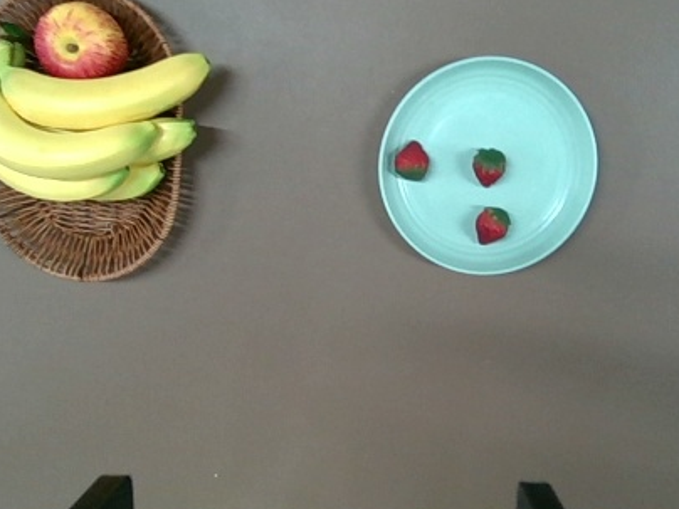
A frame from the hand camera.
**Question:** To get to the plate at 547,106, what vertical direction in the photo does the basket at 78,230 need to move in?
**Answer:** Up

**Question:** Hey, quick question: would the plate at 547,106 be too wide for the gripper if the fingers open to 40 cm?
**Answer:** No

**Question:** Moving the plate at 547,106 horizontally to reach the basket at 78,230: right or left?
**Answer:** Left

